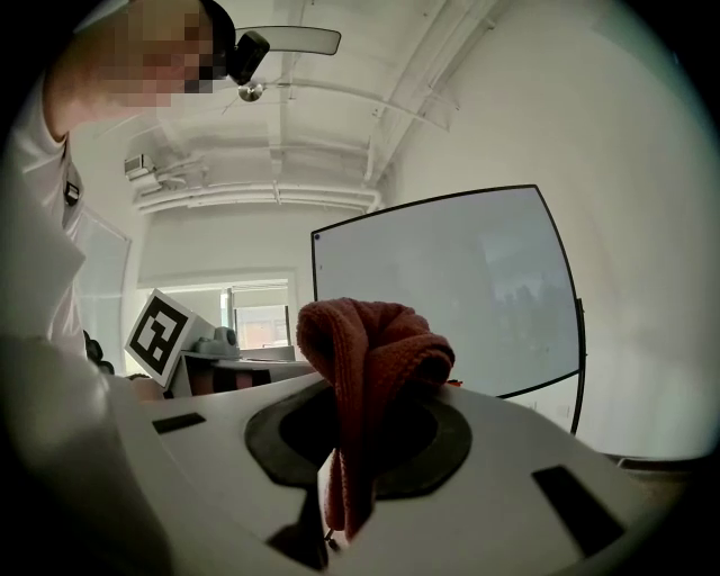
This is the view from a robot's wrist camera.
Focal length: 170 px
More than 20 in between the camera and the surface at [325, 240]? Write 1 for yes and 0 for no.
1

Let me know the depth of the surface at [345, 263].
80.9 cm.

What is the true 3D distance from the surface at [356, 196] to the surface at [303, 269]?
127.7 cm.

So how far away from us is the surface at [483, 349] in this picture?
56.0 cm.

